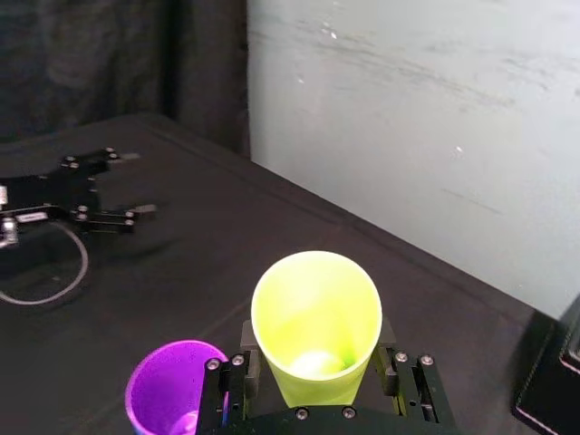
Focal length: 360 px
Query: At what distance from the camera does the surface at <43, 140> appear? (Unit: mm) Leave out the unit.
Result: 680
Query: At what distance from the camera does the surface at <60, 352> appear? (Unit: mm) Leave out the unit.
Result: 333
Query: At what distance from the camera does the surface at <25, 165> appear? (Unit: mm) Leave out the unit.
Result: 602
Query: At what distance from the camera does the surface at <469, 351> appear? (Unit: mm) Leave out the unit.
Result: 360
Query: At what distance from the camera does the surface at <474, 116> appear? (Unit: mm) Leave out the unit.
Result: 608
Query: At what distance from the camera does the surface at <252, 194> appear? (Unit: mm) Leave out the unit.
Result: 570
